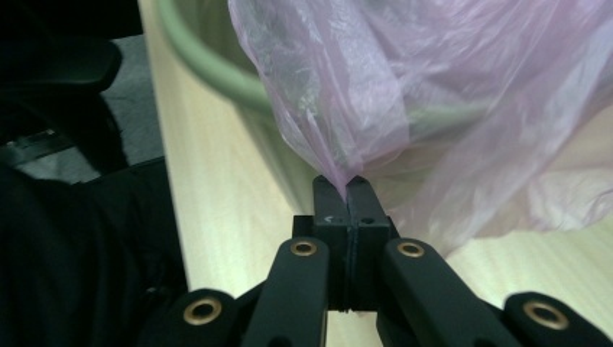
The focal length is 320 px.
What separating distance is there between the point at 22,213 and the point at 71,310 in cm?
11.3

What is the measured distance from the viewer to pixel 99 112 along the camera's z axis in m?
0.504

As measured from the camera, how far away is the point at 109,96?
1.325 m

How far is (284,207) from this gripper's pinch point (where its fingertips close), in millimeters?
189

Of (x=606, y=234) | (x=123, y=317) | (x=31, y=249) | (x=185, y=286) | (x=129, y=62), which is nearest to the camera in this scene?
(x=606, y=234)

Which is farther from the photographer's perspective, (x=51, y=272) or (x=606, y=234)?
(x=51, y=272)

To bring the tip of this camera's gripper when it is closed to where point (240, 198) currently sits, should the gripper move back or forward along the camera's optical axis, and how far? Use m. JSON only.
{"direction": "forward", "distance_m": 0.193}

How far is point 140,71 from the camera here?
1383 mm

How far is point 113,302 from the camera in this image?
0.344 m

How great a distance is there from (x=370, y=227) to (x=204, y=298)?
0.139 ft

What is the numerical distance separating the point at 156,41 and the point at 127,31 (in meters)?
0.976

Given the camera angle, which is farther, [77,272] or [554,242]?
[77,272]

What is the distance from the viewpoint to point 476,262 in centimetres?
26.1

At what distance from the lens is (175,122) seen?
1.177 feet

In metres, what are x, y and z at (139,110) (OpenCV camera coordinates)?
(-0.679, -0.256, 1.275)

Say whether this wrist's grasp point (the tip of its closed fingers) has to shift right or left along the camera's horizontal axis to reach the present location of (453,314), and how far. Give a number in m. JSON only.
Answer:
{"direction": "right", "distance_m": 0.017}

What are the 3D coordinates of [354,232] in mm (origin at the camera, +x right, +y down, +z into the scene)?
(13, 15, 81)

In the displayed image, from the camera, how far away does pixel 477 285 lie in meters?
0.253

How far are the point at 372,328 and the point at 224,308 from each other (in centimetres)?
21.8

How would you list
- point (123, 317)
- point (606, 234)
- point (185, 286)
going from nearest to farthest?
point (606, 234), point (123, 317), point (185, 286)

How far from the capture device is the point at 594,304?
240 millimetres

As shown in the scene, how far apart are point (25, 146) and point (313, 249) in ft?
5.071

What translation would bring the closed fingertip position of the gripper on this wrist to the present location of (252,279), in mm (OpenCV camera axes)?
(-55, 84, 156)

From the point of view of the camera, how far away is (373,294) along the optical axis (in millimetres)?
84

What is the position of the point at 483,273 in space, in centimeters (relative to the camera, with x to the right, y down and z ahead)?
(14.6, 8.3, 25.6)

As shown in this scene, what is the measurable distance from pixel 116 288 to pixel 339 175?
0.360 metres

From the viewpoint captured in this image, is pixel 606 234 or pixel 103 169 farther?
pixel 103 169
